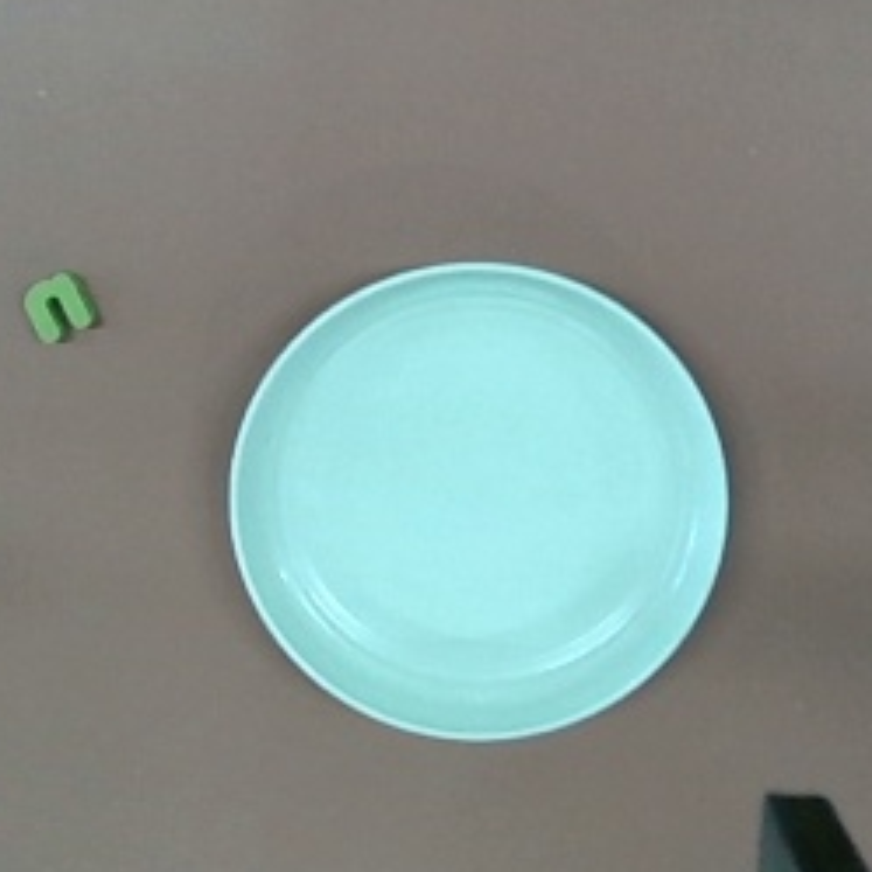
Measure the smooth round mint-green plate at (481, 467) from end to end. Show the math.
Real span ~ 19.8 cm
Edges: (232, 500), (726, 500)
Span in pixels = 726 - 232 = 494 px
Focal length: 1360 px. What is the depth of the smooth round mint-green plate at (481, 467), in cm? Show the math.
Depth = focal length * real span / span in pixels = 1360 * 19.8 / 494 = 54.5 cm
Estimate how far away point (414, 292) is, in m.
0.536
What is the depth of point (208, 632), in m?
0.582
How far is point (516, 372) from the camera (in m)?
0.547
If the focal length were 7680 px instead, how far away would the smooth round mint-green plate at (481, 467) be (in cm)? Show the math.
Depth = focal length * real span / span in pixels = 7680 * 19.8 / 494 = 307.8 cm
